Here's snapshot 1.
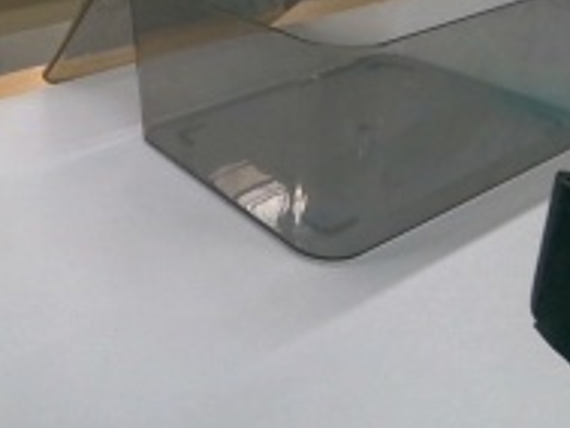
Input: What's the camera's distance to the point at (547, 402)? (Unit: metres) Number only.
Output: 0.241
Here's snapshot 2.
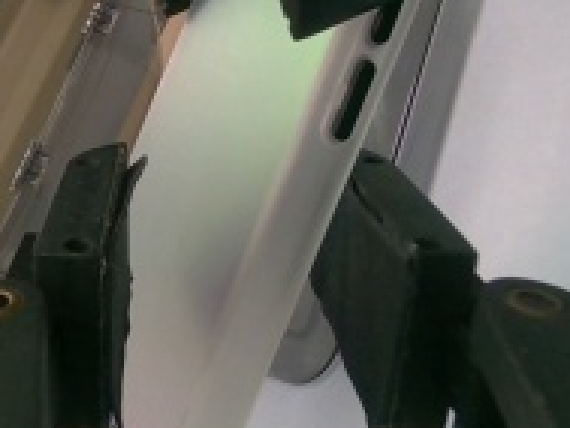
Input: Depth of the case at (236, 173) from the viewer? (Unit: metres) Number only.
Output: 0.101
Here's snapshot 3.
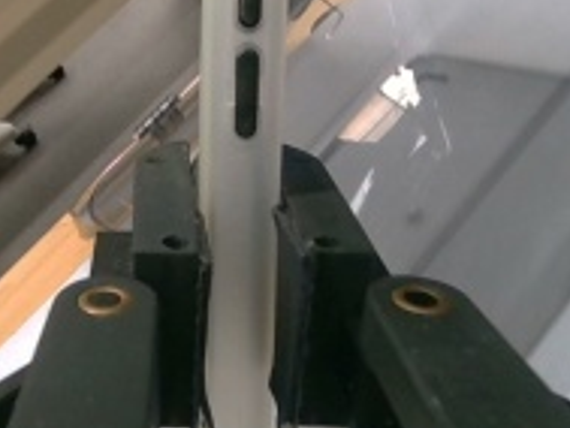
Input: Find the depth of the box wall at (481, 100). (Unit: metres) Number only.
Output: 0.388
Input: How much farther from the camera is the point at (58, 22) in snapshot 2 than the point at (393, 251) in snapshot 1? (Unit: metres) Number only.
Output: 1.166
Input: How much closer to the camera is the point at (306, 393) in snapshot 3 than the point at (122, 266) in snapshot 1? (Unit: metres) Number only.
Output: 0.196
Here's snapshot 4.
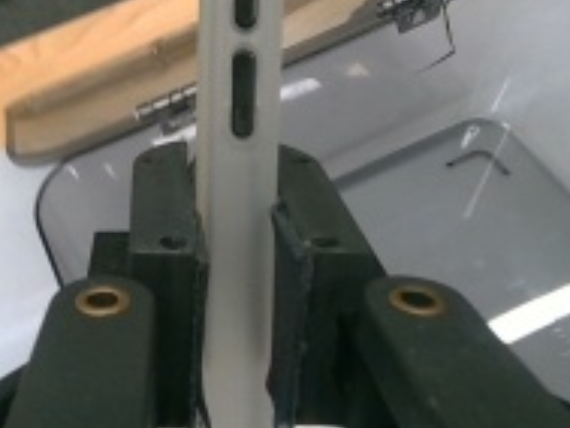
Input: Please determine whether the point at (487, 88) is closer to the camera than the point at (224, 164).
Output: Nope.
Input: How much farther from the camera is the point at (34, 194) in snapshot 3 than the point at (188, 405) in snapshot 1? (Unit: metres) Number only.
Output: 1.543
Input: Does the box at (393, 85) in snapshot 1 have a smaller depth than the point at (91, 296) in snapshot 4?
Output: Nope.
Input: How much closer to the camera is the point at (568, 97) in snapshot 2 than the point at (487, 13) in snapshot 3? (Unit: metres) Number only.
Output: 0.124
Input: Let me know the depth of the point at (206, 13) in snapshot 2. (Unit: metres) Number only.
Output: 0.140
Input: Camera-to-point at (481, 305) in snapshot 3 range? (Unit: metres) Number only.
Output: 0.249
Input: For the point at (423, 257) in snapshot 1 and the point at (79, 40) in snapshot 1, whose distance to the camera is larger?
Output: point at (79, 40) in snapshot 1
